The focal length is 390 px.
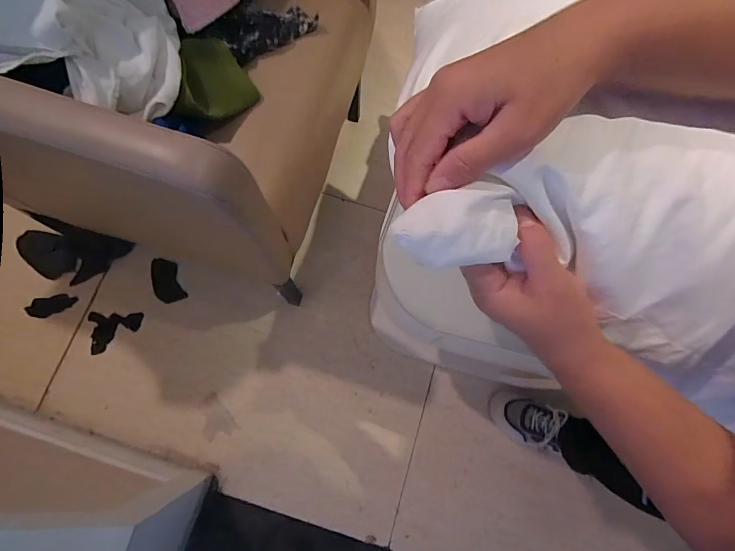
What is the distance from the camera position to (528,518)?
35.73 inches

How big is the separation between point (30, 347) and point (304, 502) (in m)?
0.805

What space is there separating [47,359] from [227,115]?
854 mm

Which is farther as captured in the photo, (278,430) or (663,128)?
(278,430)

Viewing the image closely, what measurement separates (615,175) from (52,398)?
1.254m

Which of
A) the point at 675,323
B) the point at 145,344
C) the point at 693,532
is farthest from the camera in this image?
the point at 145,344

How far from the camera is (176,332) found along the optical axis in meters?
1.021

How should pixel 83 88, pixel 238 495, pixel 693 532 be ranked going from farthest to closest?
1. pixel 238 495
2. pixel 83 88
3. pixel 693 532

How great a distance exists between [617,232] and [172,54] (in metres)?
0.624

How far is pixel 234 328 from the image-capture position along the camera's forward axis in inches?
40.38

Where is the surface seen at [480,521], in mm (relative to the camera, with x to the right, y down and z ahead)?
(262, 572, 908)

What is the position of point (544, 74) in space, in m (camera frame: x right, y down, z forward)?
(0.087, -0.098, 0.192)

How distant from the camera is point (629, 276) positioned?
247 millimetres

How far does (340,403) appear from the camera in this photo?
3.208 feet

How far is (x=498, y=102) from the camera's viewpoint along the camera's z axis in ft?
0.648

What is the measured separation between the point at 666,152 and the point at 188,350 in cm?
104.6

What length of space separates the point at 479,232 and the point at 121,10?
0.600 metres

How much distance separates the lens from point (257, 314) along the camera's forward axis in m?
1.030

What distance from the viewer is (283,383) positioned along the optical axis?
987mm

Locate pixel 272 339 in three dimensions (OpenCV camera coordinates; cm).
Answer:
(-24.7, 16.5, 101.8)

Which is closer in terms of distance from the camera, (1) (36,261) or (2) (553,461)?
(2) (553,461)

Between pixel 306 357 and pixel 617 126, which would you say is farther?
pixel 306 357

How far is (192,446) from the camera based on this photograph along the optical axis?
36.94 inches
